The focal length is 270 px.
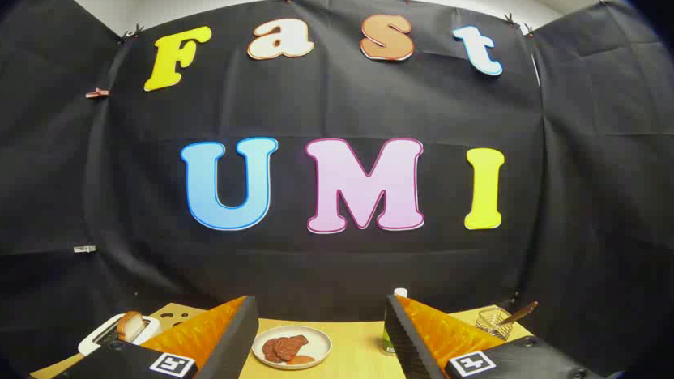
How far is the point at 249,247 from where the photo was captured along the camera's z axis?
0.771 metres

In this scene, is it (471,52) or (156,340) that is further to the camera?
(471,52)

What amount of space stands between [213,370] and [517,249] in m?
1.012

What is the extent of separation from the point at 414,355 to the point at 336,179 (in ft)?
2.261

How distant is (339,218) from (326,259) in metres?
0.148

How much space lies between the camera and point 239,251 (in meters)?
0.771

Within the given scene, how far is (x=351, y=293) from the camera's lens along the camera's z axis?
0.765 m

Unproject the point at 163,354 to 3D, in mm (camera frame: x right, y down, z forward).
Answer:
(-60, 66, 60)

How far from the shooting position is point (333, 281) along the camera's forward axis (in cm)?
76.6

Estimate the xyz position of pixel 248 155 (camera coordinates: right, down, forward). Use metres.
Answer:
(-0.269, -0.121, 0.772)

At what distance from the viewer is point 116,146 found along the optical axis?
0.781 meters

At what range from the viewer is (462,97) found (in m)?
0.779

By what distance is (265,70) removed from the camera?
2.559 feet

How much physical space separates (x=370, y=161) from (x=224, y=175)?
1.474 ft

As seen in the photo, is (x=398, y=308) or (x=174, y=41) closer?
(x=398, y=308)

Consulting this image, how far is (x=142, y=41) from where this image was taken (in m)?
0.796

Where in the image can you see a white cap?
[401,292]

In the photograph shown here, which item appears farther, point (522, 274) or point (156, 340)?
point (522, 274)

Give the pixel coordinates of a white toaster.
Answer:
[113, 334]
